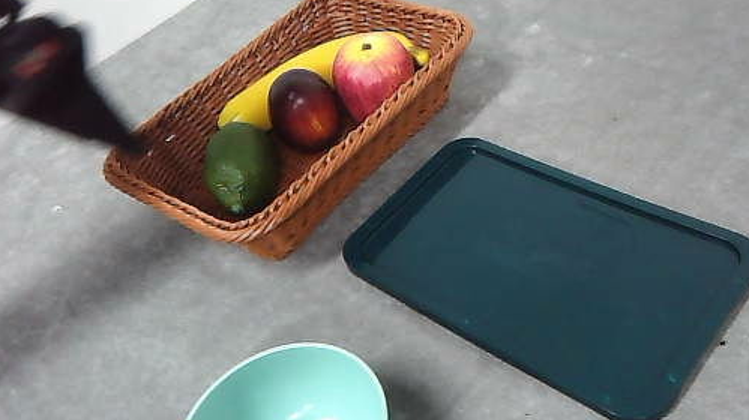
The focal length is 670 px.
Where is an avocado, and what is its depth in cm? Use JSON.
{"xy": [242, 164], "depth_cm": 50.9}
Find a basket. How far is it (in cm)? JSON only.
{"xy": [413, 96], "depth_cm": 53.2}
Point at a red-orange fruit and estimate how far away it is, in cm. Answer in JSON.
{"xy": [369, 72], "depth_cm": 54.6}
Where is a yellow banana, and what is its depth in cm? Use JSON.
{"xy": [263, 84], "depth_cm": 59.2}
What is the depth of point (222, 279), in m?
0.526
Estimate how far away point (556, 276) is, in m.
0.468
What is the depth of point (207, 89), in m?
0.596
